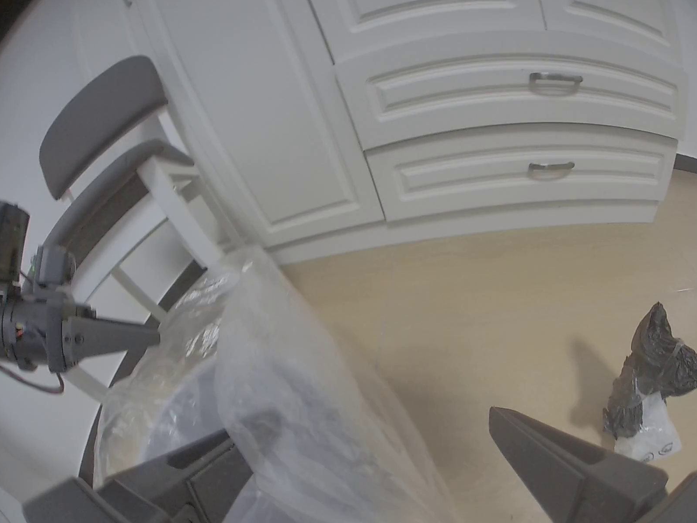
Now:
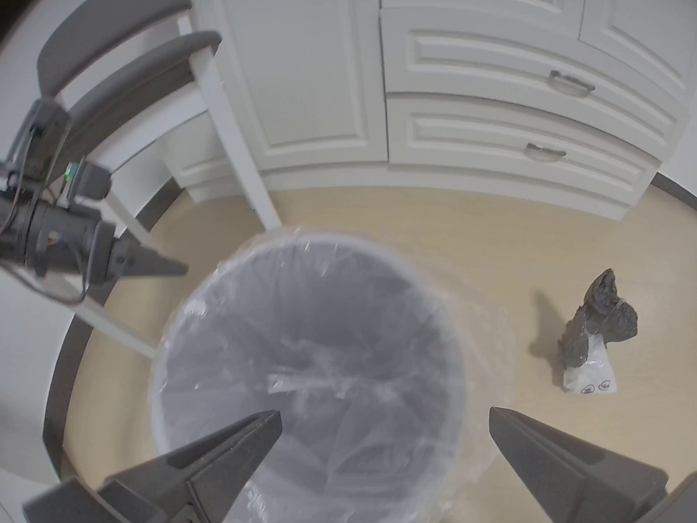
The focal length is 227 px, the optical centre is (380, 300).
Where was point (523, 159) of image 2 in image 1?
[529, 184]
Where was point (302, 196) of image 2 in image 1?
[310, 268]
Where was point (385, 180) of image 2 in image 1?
[388, 238]
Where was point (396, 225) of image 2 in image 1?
[402, 287]
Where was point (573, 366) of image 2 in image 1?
[625, 436]
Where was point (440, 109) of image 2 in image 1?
[424, 153]
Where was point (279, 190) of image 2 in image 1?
[289, 264]
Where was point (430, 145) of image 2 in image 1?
[424, 194]
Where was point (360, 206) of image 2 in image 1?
[365, 271]
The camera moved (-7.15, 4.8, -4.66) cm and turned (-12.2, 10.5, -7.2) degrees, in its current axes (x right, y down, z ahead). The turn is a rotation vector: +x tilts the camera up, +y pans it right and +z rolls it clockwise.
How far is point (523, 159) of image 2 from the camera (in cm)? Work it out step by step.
Match in image 1: (529, 184)
Lens distortion: too large to triangulate
Estimated depth ≈ 46.2 cm
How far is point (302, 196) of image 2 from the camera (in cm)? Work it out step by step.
Match in image 1: (310, 268)
Lens distortion: too large to triangulate
Estimated depth ≈ 63.5 cm
